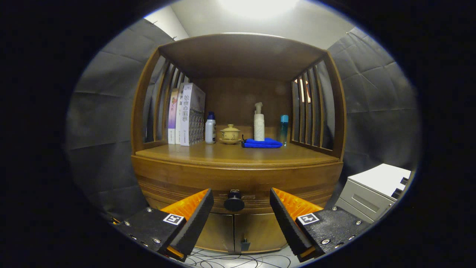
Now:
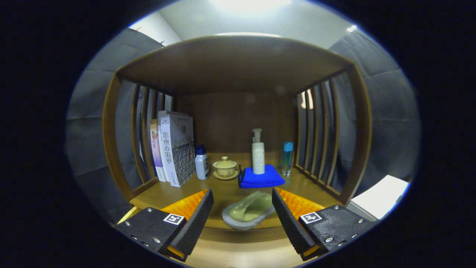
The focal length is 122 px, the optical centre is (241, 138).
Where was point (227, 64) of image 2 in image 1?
[240, 52]
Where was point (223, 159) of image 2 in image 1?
[229, 126]
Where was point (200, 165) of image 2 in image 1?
[209, 128]
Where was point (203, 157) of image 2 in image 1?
[212, 121]
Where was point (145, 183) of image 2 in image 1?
[156, 141]
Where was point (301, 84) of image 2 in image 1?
[293, 72]
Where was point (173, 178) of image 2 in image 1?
[184, 136]
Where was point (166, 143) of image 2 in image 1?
[185, 104]
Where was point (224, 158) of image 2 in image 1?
[230, 125]
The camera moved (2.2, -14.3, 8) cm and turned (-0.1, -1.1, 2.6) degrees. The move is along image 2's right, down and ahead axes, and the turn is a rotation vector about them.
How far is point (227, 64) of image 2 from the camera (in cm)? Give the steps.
In image 1: (240, 52)
Lens distortion: too large to triangulate
Depth ~ 23.9 cm
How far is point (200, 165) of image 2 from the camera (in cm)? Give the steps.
In image 1: (209, 128)
Lens distortion: too large to triangulate
Depth ~ 38.0 cm
